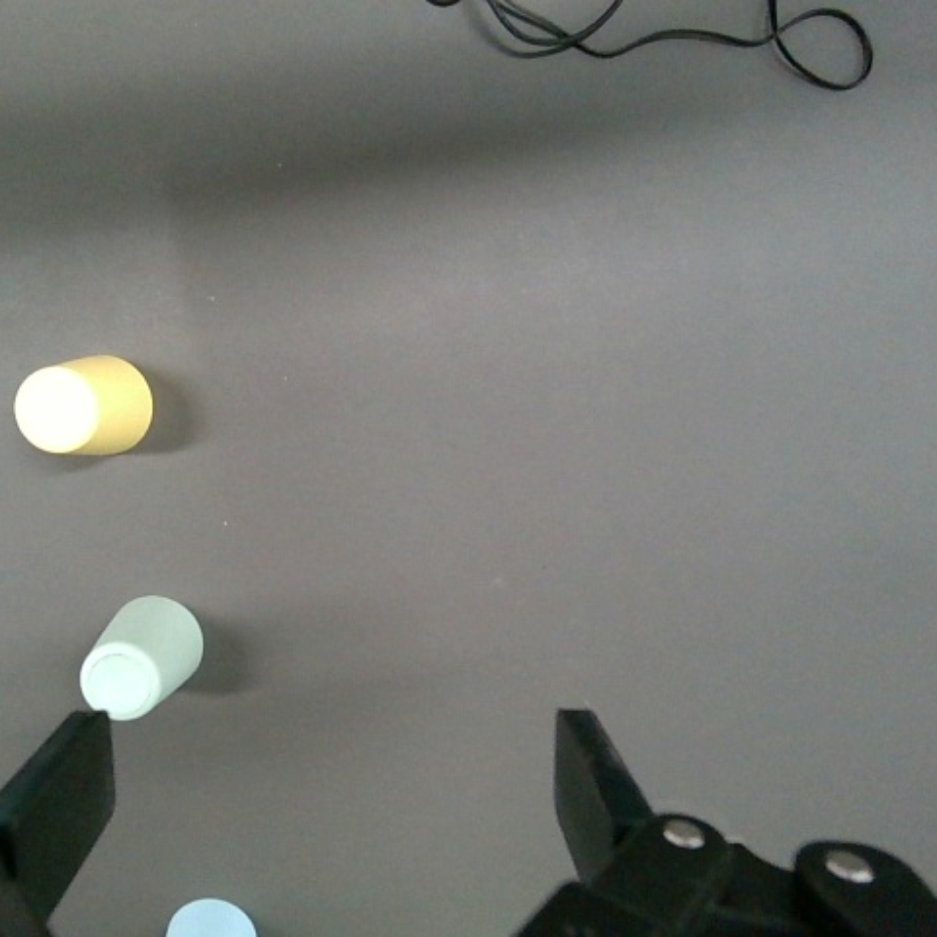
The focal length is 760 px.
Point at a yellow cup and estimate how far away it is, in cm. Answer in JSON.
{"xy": [86, 405], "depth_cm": 48.9}
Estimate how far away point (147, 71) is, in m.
0.55
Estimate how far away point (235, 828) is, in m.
0.62
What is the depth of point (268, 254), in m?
0.56
